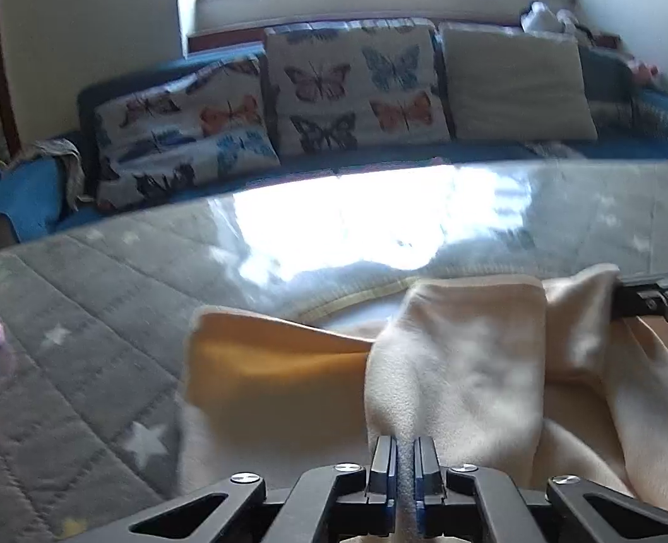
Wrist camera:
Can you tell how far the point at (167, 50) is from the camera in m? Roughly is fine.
1.64 meters

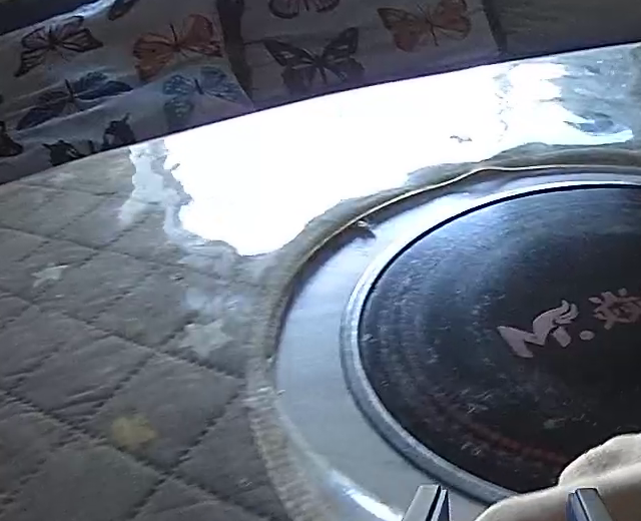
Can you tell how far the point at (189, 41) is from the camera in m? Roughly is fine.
1.70 meters

